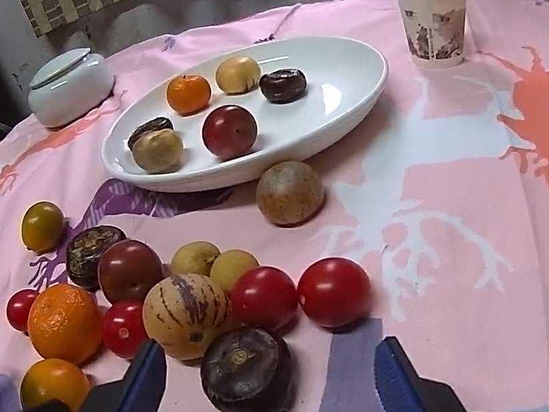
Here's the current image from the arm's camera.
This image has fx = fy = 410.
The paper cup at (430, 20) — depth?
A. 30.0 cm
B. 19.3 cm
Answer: A. 30.0 cm
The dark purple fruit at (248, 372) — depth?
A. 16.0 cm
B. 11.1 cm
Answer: A. 16.0 cm
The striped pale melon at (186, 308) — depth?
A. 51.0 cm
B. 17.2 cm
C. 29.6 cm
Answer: B. 17.2 cm
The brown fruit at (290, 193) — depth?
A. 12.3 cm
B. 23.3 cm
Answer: B. 23.3 cm
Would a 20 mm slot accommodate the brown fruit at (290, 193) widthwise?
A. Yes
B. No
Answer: B. No
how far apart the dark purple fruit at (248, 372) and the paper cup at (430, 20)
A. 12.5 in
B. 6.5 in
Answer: A. 12.5 in
